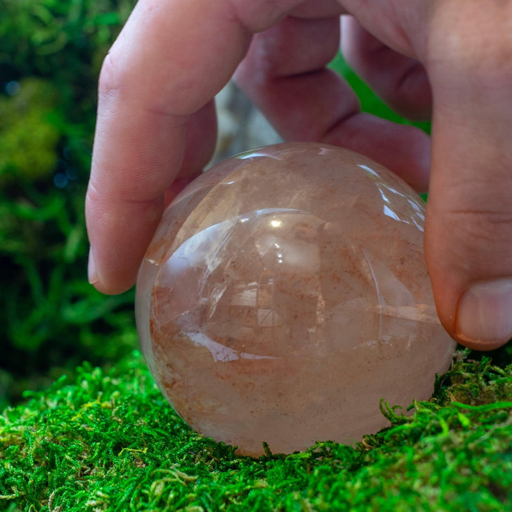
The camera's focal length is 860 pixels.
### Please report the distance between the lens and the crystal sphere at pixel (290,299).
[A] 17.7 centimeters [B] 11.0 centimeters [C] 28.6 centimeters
A

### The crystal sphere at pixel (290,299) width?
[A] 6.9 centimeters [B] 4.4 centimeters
A

